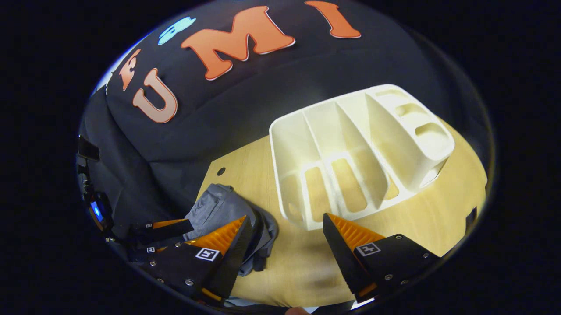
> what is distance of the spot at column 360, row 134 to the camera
210 mm
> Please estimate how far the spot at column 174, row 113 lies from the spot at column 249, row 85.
386 mm
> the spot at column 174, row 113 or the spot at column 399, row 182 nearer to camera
the spot at column 399, row 182
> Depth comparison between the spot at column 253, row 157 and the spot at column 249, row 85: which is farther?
the spot at column 253, row 157
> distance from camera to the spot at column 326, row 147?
373 mm
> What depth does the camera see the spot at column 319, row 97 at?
523 mm
